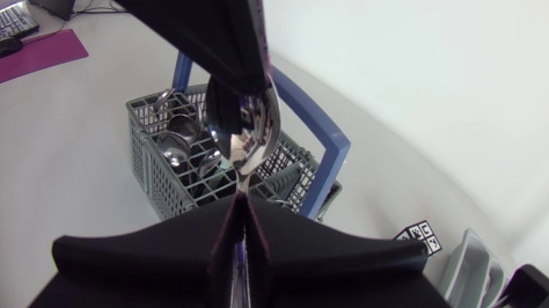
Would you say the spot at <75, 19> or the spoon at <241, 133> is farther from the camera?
The spot at <75, 19>.
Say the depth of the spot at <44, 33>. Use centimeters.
Approx. 51.5 centimeters.
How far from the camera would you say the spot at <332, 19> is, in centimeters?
Approx. 67.8 centimeters.
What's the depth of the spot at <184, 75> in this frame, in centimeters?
Approx. 29.1 centimeters.
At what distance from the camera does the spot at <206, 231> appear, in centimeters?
Approx. 6.4 centimeters.
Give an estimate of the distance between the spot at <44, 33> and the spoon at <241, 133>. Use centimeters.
Approx. 87.8 centimeters.
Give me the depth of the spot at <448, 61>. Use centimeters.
Approx. 53.4 centimeters.
